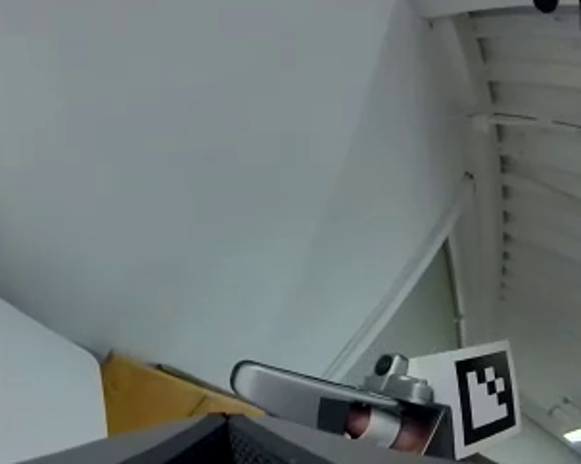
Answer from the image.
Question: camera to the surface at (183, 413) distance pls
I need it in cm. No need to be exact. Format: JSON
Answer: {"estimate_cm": 77}

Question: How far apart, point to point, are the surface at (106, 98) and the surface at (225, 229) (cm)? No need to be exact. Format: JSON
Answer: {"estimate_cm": 45}

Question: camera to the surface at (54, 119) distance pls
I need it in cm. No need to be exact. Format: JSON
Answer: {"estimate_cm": 48}

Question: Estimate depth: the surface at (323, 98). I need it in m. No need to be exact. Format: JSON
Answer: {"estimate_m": 0.91}

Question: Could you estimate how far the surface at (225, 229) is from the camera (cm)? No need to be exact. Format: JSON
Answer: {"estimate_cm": 81}

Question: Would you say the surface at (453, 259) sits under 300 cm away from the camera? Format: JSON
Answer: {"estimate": true}

